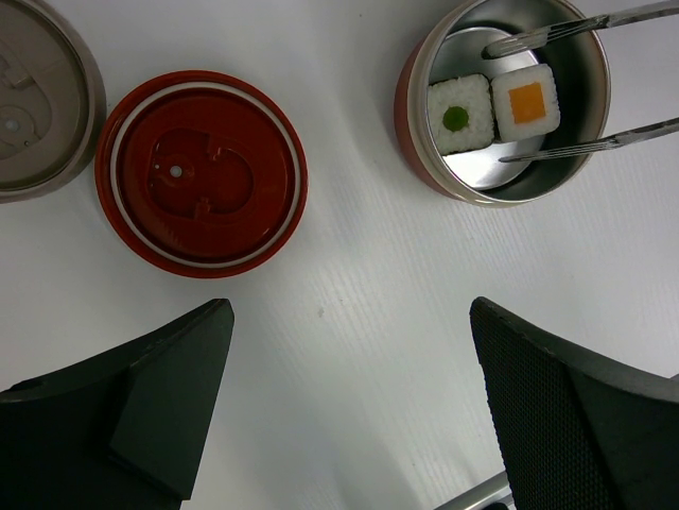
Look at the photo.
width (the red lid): 118 mm
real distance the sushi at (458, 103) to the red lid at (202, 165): 152 mm
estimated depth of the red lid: 244 mm
